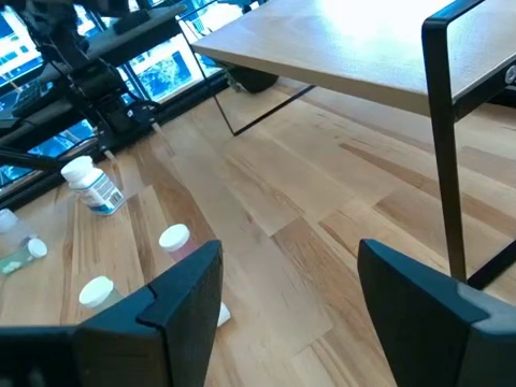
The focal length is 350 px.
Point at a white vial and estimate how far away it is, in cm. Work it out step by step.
Location: (91, 184)
Endpoints: (71, 161), (114, 210)
Size in the image = √((114 - 71)² + (210 - 161)²) = 65 px
True size ≈ 9.0 cm
Depth = focal length · true size / size in the image = 350 · 9.0 / 65 = 48.5 cm
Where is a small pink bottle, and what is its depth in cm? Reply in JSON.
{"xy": [175, 241], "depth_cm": 29.4}
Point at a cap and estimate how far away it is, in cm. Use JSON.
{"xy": [97, 290], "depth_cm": 28.4}
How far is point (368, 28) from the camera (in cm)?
25.0
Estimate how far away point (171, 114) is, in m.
0.730
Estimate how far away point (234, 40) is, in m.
0.380
